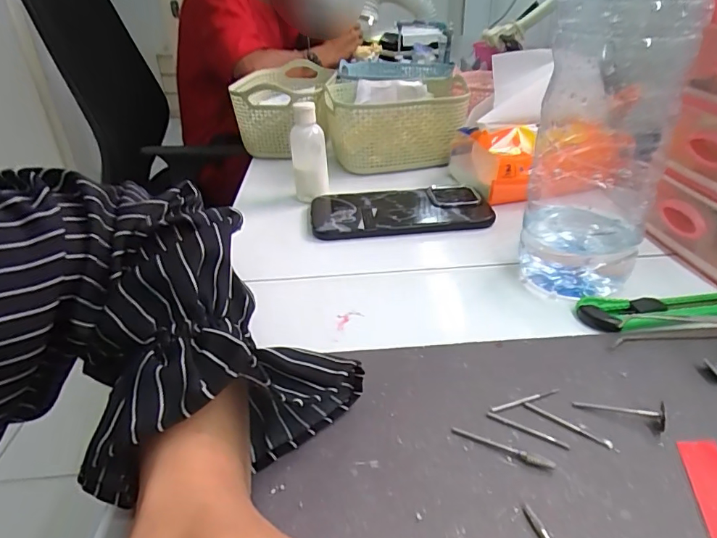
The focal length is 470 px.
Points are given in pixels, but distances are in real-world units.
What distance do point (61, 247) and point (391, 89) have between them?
1.529ft

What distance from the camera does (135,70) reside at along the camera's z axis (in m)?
1.329

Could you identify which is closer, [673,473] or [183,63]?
[673,473]

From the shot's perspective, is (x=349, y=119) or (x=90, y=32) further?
(x=90, y=32)

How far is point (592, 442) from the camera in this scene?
230 millimetres

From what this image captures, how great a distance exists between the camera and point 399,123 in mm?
520

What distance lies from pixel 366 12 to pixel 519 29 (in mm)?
380

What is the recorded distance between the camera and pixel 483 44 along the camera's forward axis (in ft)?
3.322

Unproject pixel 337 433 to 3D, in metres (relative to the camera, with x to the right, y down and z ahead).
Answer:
(-0.010, 0.085, 0.246)

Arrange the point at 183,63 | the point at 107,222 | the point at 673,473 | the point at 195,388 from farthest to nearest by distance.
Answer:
1. the point at 183,63
2. the point at 107,222
3. the point at 673,473
4. the point at 195,388

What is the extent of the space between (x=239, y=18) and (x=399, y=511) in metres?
1.038

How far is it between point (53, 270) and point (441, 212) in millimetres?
306

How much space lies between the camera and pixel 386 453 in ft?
0.766

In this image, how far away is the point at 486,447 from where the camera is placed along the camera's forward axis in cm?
23.2

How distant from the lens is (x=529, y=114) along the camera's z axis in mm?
488

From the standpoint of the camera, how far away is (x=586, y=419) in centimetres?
24.2

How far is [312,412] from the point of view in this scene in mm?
255

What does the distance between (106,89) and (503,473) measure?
57.16 inches

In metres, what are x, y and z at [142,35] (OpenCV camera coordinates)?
(-0.899, -0.981, 2.086)

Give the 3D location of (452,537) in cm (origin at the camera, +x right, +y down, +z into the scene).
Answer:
(4.0, 11.3, 19.8)

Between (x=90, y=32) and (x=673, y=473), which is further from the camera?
(x=90, y=32)

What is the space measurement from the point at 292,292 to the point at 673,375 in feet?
0.863

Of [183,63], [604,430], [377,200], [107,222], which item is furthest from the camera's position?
[183,63]
